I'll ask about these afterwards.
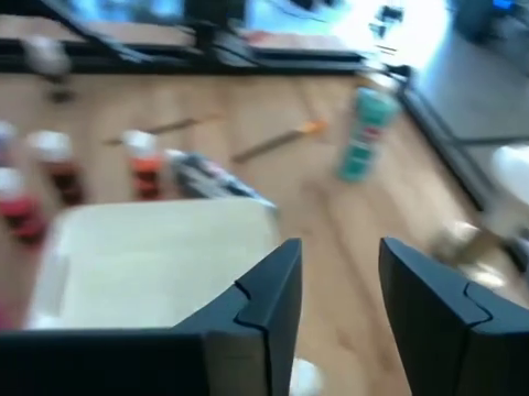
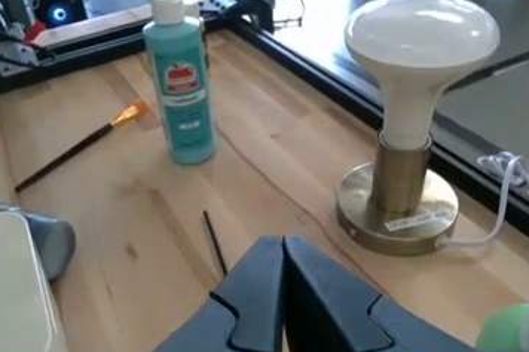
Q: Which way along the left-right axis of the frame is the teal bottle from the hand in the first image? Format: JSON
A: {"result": "right"}
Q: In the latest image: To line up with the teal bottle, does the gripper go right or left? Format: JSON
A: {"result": "left"}
